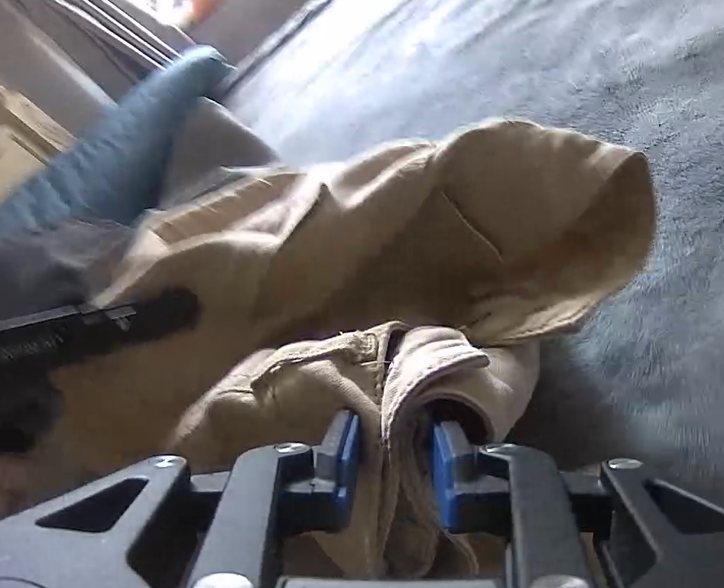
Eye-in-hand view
Question: Depth of the spot at pixel (722, 147) from the viewer?
Answer: 0.269 meters

Question: In terms of distance to the camera, which is greater: the spot at pixel (696, 304) or the spot at pixel (543, 366)?
Answer: the spot at pixel (543, 366)

Question: Is the spot at pixel (690, 294) in excess of 0.4 meters from the lens?
Answer: no

Question: What's the z-distance of the spot at pixel (27, 538) from the camera?
Answer: 0.062 meters

Question: Taking depth into account, what's the distance between the spot at pixel (27, 538) and the spot at pixel (690, 294)?
Answer: 0.271 meters

Question: I want to know how far the spot at pixel (0, 151) is from the camera.
Answer: 1.525 meters

